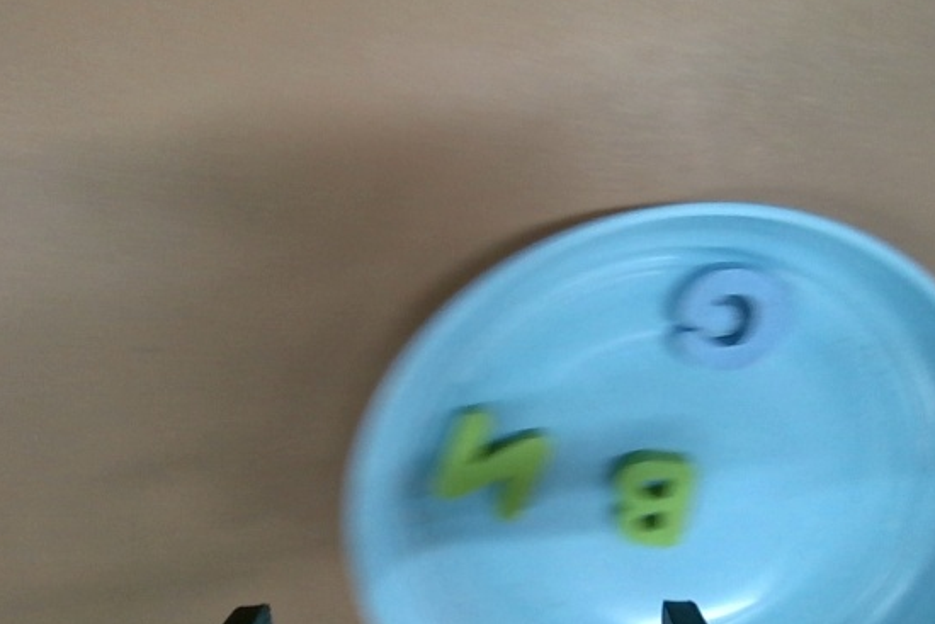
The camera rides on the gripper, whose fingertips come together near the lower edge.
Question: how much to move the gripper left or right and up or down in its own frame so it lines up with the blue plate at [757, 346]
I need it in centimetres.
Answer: Right 8.4 cm; up 6.4 cm.

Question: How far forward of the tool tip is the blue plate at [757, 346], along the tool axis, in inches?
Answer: 1.4 in.

